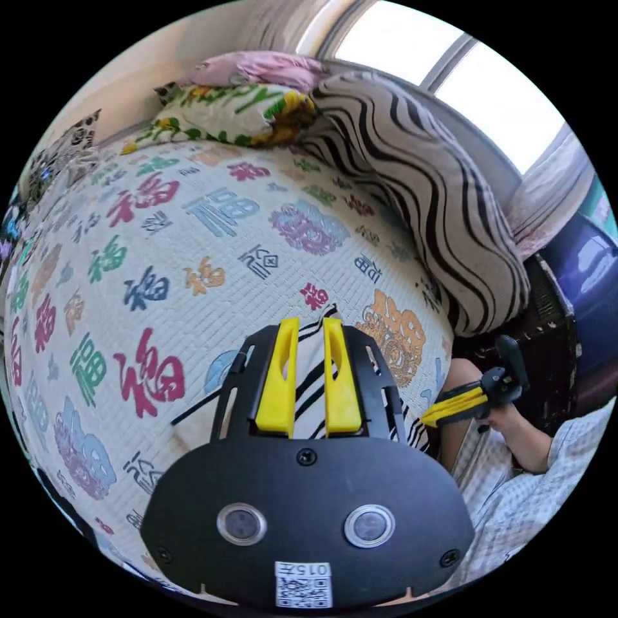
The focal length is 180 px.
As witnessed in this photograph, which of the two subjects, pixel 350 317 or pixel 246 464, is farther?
pixel 350 317

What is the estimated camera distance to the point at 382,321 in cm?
38.7

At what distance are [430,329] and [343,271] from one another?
0.297 metres

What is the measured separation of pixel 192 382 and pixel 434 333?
565 millimetres

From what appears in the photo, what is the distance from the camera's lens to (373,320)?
37.8cm

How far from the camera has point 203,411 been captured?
214mm

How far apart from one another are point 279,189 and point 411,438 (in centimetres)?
71.3

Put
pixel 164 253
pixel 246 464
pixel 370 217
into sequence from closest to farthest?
1. pixel 246 464
2. pixel 164 253
3. pixel 370 217

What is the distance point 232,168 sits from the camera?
1.455 ft

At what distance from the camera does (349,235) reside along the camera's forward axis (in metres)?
0.471

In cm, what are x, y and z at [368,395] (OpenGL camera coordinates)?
(2.4, -3.4, -7.1)

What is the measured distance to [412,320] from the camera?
0.423m

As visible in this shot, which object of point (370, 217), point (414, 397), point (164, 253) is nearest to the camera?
point (164, 253)

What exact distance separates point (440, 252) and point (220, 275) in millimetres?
562

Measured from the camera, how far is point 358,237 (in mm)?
484

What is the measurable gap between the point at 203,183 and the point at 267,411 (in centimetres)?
59.8

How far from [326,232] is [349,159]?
48.9cm

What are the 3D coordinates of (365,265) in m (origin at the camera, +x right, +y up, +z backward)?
(0.137, 0.126, -0.439)

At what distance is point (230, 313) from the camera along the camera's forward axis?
28.2cm

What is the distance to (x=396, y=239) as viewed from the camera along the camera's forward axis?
0.561 metres

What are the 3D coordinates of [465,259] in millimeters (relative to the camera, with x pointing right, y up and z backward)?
(433, 157, -382)

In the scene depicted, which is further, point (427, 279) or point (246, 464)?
point (427, 279)

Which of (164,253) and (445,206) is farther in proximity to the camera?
(445,206)
